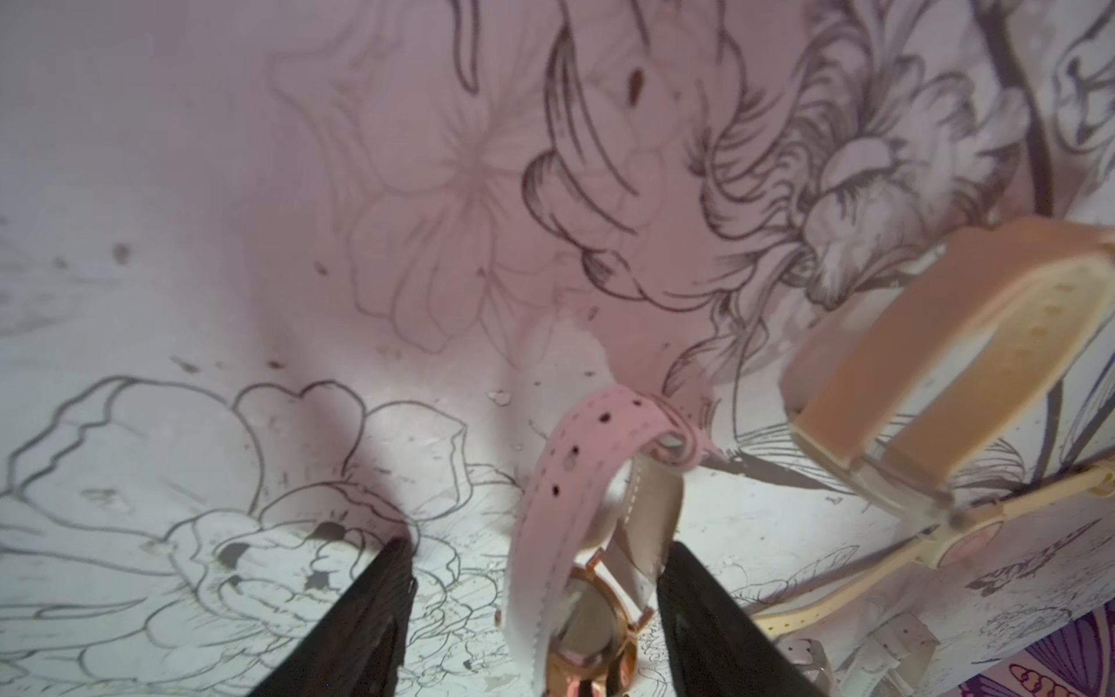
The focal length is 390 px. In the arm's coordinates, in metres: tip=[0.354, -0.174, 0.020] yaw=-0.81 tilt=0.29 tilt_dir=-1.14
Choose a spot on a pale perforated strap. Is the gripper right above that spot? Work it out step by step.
Pale perforated strap: pixel (996, 272)
Where the gripper would land: (529, 527)
Offset right in the image ~ 0.088 m
Offset up in the image ~ 0.064 m
Image right, in the arm's axes = (cos(yaw), sin(yaw)) = (cos(-0.81), sin(-0.81)) = (0.689, -0.724)
Image up, in the arm's axes = (-sin(yaw), cos(yaw)) = (0.724, 0.689)
Move = offset right * image right + offset up * image up = 0.088 * (0.689, -0.724) + 0.064 * (0.724, 0.689) = (0.107, -0.020) m
Target = tip + move = (0.354, -0.174) + (0.107, -0.020) = (0.461, -0.194) m
Distance to move = sqrt(0.107**2 + (-0.020)**2) = 0.109 m
Lined up (within 0.02 m)? 0.109 >= 0.02, so no
